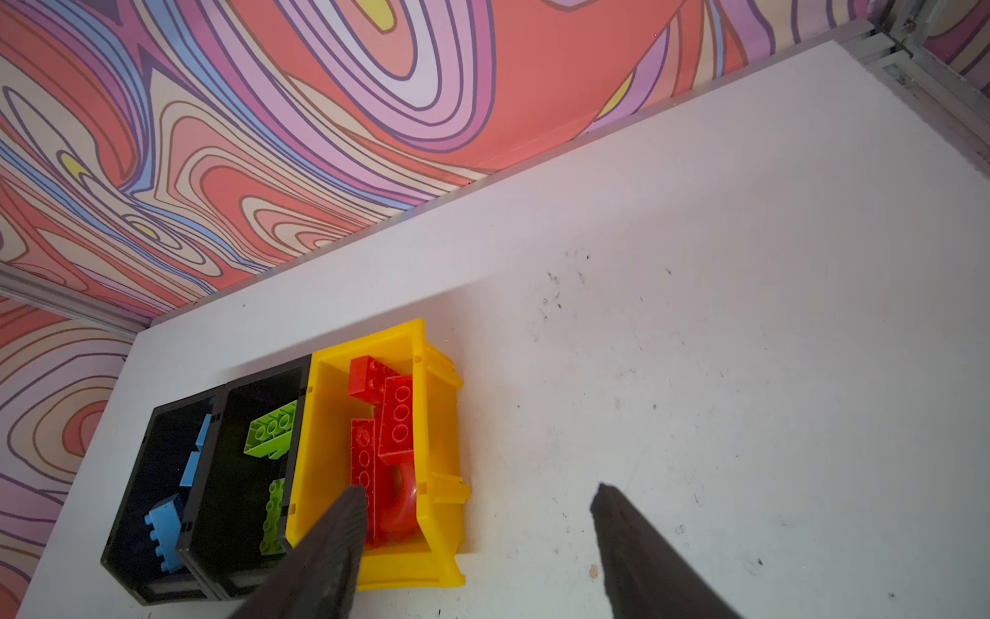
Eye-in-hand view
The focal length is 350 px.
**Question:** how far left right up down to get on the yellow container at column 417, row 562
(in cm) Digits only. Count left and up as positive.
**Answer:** (+3.9, -17.5)

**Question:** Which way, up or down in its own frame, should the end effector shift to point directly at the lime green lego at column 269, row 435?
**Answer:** down

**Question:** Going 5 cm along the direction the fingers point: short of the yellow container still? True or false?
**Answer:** true

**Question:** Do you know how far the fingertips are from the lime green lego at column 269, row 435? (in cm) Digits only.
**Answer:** 33.8

